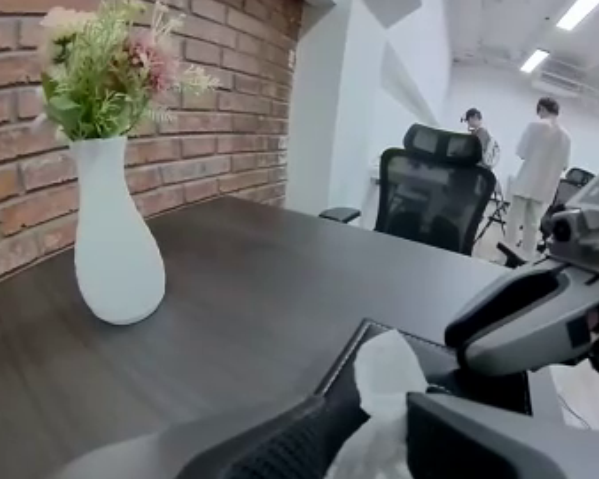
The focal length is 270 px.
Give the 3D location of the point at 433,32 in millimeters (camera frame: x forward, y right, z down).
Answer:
(2138, 1210, -2133)

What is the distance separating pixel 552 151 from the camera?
1.383 meters

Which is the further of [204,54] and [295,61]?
[295,61]

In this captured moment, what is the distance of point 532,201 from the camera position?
5.342ft

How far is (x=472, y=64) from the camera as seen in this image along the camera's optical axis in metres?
3.857

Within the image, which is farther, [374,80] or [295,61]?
[374,80]

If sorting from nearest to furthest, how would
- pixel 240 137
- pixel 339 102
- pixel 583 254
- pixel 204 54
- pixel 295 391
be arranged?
pixel 583 254 → pixel 295 391 → pixel 204 54 → pixel 240 137 → pixel 339 102

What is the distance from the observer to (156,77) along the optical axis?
218 mm

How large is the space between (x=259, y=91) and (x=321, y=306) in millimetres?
772

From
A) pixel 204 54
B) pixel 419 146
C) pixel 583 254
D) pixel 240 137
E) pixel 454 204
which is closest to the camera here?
pixel 583 254

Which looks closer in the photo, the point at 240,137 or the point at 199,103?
the point at 199,103

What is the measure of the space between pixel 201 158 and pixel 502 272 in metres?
0.802

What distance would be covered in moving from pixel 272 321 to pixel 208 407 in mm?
128

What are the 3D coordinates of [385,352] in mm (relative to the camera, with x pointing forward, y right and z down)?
(125, 43, 58)

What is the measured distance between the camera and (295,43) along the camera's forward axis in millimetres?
902

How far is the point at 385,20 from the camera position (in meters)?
0.980

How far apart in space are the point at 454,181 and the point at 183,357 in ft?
3.792

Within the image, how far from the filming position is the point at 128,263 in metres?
0.285

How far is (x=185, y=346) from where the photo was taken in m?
0.275

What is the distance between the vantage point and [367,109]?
1.114 meters

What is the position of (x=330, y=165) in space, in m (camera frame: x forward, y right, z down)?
(0.998, 0.111, -0.279)

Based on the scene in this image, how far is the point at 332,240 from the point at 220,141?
46.4cm

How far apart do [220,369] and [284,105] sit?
955mm
